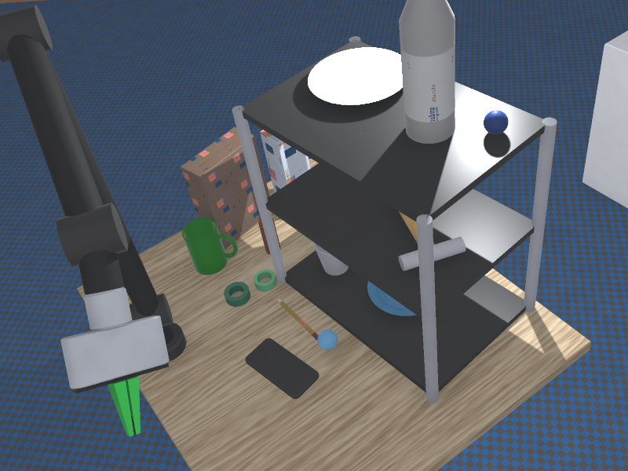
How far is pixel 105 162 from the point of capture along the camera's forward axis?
3527 mm

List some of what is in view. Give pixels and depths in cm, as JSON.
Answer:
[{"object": "phone", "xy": [282, 368], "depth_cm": 135.3}]

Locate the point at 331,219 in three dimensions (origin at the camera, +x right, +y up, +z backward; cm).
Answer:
(3.3, 3.0, -130.4)

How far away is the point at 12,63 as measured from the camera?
0.932m

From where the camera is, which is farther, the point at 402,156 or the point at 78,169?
the point at 402,156

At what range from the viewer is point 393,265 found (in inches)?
47.29

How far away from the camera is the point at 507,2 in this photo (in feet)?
13.379

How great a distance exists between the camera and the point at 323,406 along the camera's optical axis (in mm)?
1291

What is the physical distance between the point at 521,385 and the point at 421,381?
17.6 centimetres

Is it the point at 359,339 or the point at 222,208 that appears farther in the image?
the point at 222,208

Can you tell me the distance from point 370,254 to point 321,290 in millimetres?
270

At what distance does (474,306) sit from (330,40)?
2.963 metres

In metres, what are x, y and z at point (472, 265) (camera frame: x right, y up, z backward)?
(0.263, -0.050, -1.176)

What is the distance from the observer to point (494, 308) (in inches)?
54.16

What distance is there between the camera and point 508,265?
2.680 m

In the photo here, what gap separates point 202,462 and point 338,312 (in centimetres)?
39.1

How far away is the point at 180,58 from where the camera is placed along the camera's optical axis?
4.159 meters

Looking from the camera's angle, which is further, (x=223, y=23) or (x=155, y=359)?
(x=223, y=23)
